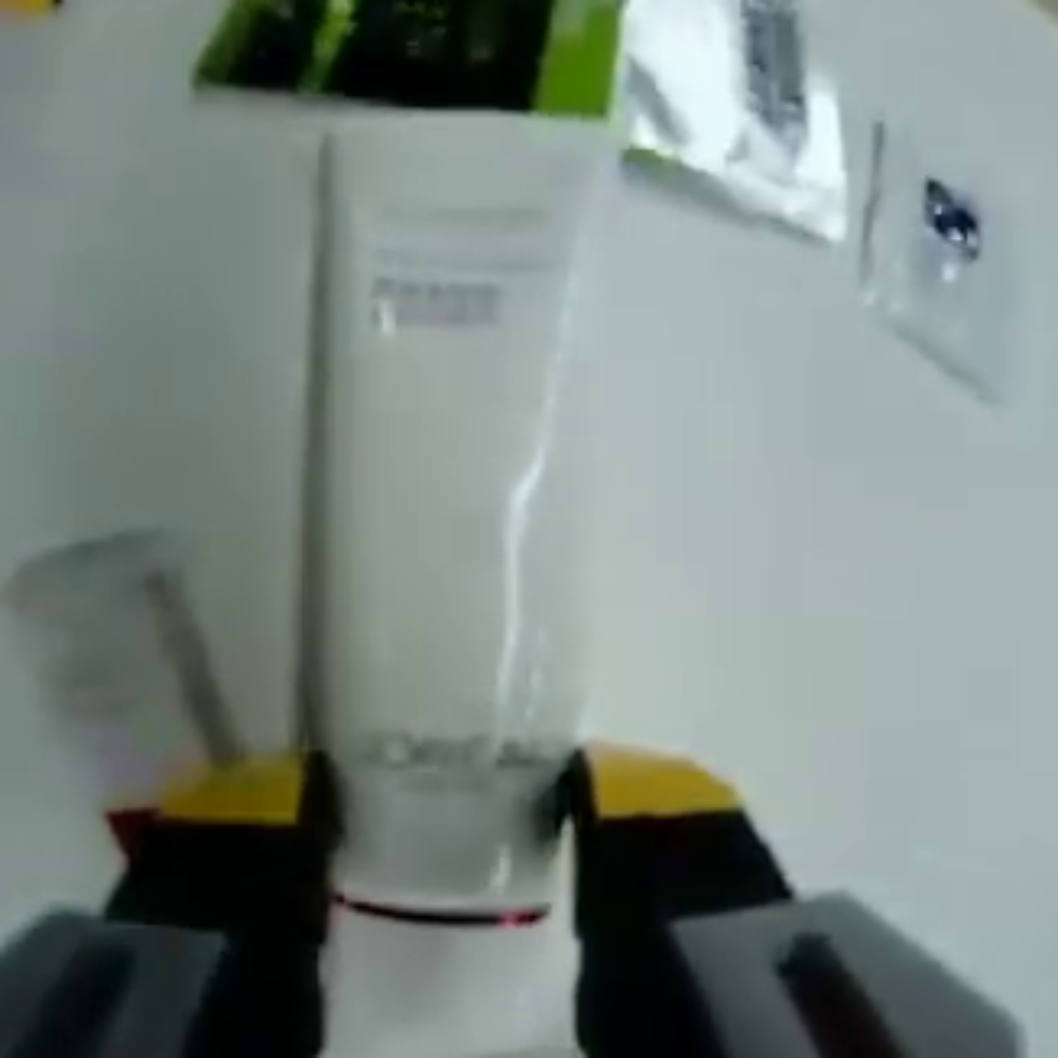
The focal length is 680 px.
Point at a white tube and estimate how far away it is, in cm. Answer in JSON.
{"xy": [452, 446], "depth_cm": 11.3}
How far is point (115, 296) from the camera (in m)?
0.128
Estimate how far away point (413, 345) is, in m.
0.116
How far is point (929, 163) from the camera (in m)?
0.150
